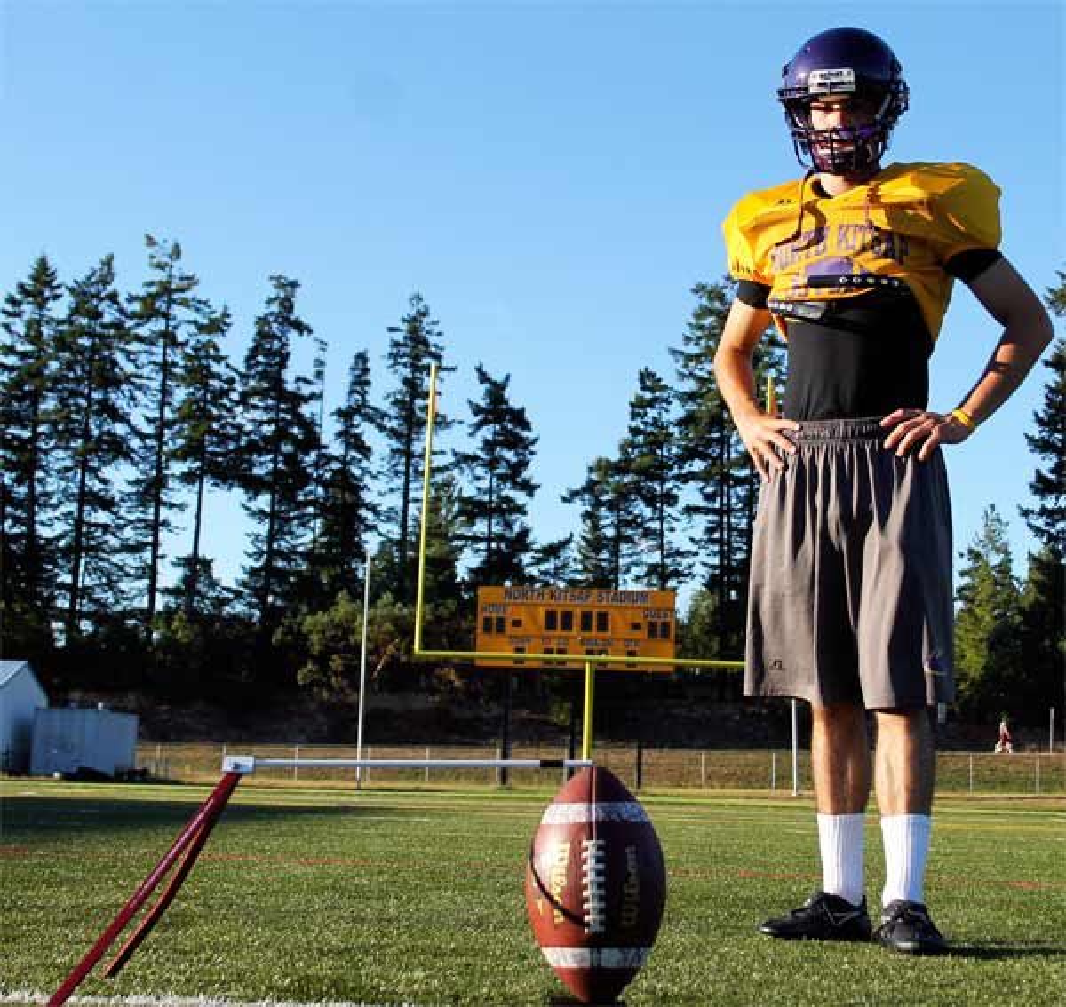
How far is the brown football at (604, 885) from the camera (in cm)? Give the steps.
Endpoints: (592, 764), (592, 1006)
True size ≈ 36.7 cm
Size in the image = 1006 - 764 = 242 px
Focal length ≈ 1470 px
Distance from the camera = focal length * true size / size in the image = 1470 * 36.7 / 242 = 222.9 cm
